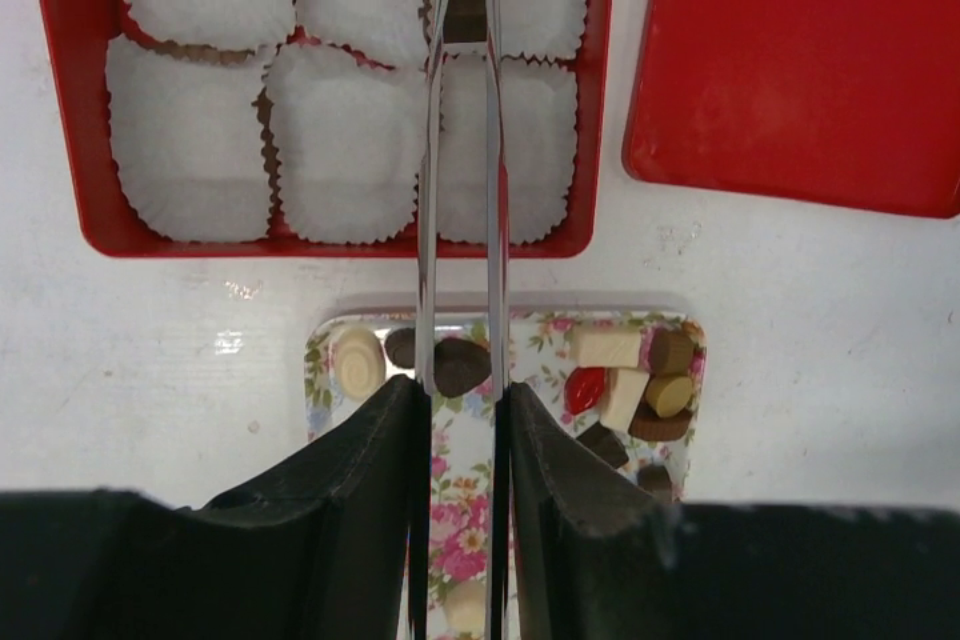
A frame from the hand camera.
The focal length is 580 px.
For a narrow frame that holds only half the photo, left or right, which half should go in so the part of the red box at x=106, y=226 is included? left
If I nudge the lid horizontally to decrease its separation from the gripper, does it move left or right? left
